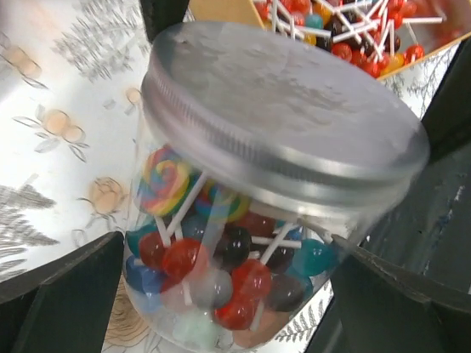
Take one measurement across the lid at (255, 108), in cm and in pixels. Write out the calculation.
Physical span ≈ 7.1 cm
Edges: (150, 60), (411, 180)
Span in pixels = √((411 - 150)² + (180 - 60)²) = 287 px
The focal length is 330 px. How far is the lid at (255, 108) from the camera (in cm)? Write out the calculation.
Depth = focal length × physical span / span in pixels = 330 × 7.1 / 287 = 8.2 cm
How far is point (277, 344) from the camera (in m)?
0.204
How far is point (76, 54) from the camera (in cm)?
17.4
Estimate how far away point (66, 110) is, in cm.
16.9
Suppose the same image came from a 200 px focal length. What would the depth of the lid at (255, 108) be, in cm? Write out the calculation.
Depth = focal length × physical span / span in pixels = 200 × 7.1 / 287 = 4.9 cm
